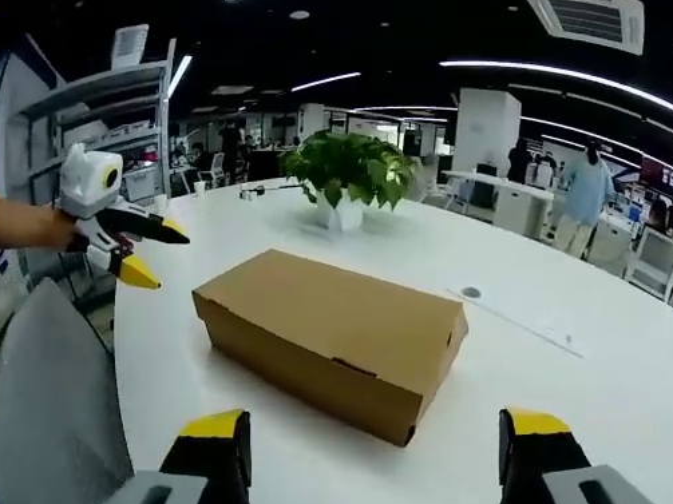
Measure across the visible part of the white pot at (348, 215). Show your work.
True size ≈ 13.0 cm
Edges: (319, 212), (363, 208)
Size in the image = √((363 − 319)² + (212 − 208)²) = 44 px
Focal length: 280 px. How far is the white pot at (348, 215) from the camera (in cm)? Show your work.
Depth = focal length × true size / size in the image = 280 × 13.0 / 44 = 82.7 cm
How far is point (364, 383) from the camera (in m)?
0.220
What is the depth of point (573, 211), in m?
2.041
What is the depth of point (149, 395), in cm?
25.1
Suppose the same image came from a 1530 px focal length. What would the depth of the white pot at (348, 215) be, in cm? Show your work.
Depth = focal length × true size / size in the image = 1530 × 13.0 / 44 = 452.0 cm
